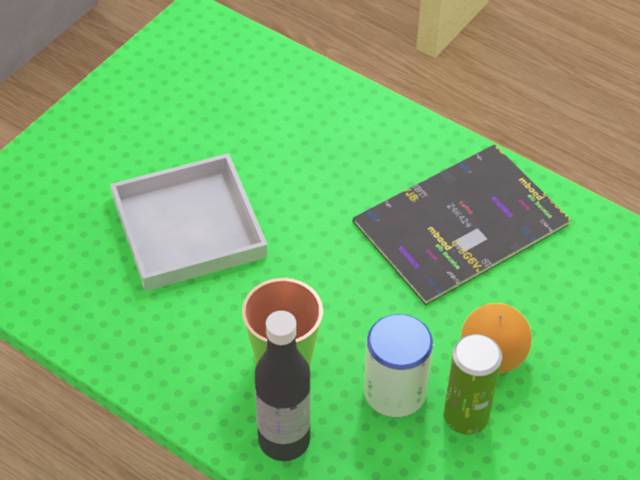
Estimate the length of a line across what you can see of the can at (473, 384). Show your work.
True size ≈ 5.2 cm
Edge pixels: (448, 380), (495, 389)
Apparent size = sqrt((495 - 448)^2 + (389 - 380)^2) = 48 px
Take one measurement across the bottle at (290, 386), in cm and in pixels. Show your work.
True size ≈ 5.8 cm
Edge pixels: (255, 386), (310, 386)
Apparent size = 310 - 255 = 55 px
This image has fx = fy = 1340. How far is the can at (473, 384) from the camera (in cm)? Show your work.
Depth = focal length * true size / apparent size = 1340 * 5.2 / 48 = 145.2 cm
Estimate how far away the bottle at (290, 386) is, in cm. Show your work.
Depth = focal length * true size / apparent size = 1340 * 5.8 / 55 = 141.3 cm
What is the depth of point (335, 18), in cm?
332.4
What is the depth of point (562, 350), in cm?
161.1
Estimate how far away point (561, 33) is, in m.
3.296
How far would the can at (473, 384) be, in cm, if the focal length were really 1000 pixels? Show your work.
Depth = focal length * true size / apparent size = 1000 * 5.2 / 48 = 108.3 cm
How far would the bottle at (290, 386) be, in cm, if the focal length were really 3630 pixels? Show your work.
Depth = focal length * true size / apparent size = 3630 * 5.8 / 55 = 382.8 cm
